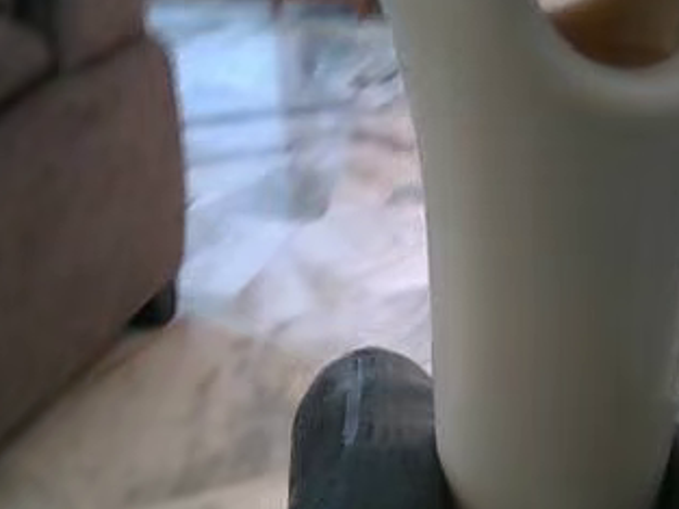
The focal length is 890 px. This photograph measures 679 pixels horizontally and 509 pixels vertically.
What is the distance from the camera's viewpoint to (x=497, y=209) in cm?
6.0

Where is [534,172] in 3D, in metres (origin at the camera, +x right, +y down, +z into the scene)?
(0.013, -0.005, 0.058)

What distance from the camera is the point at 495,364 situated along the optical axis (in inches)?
2.52

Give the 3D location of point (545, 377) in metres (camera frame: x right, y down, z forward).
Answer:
(0.015, 0.009, 0.063)

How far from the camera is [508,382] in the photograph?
0.06 meters

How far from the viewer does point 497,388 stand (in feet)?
0.21

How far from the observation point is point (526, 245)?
6.0cm

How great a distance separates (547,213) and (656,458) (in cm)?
2.4

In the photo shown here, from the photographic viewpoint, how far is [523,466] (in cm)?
6.6

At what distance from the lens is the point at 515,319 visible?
0.203 ft

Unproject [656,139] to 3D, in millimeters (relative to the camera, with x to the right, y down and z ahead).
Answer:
(21, -8, 56)

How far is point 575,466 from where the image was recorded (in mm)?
65

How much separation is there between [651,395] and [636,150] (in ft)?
0.07

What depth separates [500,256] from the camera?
6.1cm

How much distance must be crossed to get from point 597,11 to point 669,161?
1.3 cm
